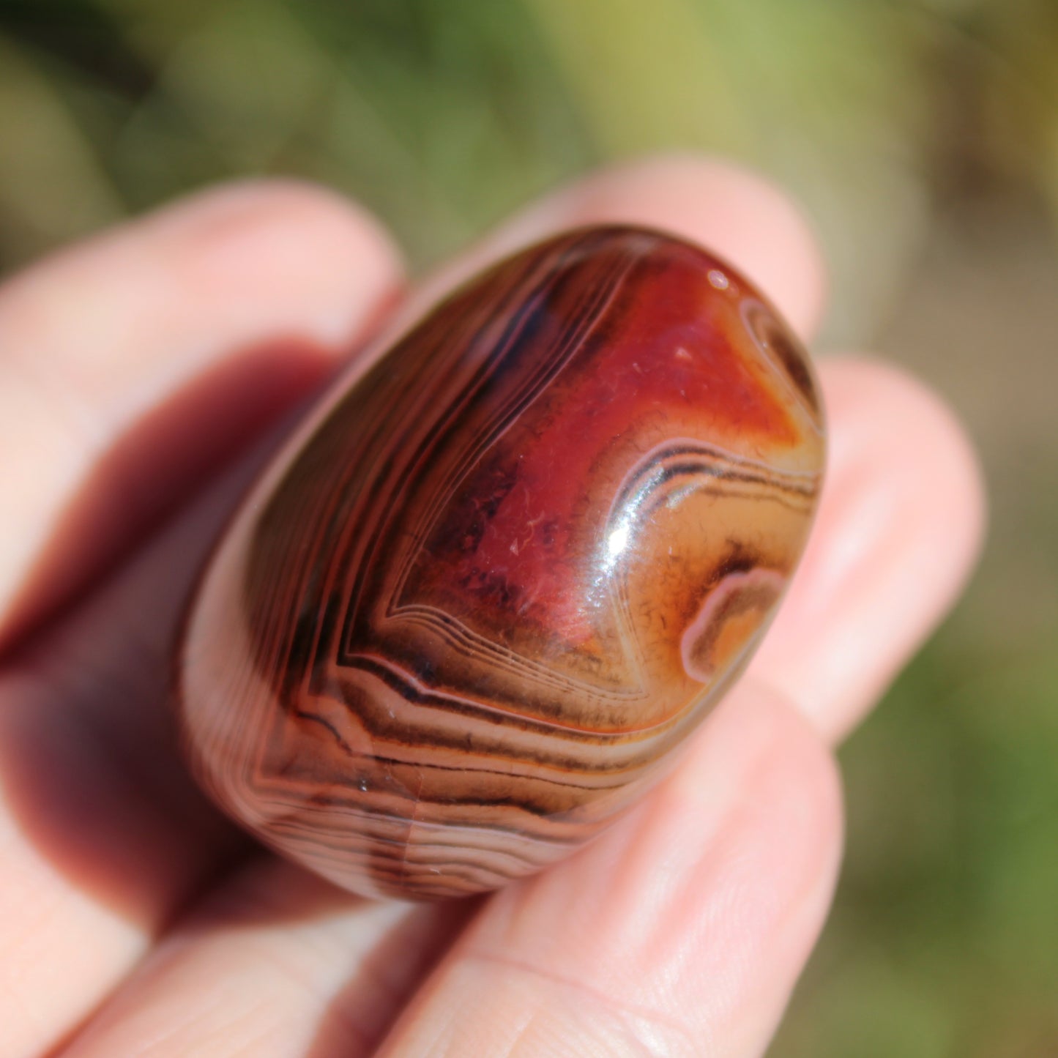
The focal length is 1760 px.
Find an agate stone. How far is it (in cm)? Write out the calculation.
Pixel: (504, 565)
Endpoints: (266, 840), (753, 290)
Size in pixels = √((753 - 266)² + (840 - 290)²) = 735 px
Actual size ≈ 3.8 cm
Distance from the camera = focal length · actual size / size in pixels = 1760 · 3.8 / 735 = 9.1 cm
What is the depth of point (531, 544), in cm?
8.8
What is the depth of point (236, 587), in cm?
9.6
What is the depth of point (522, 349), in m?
0.093
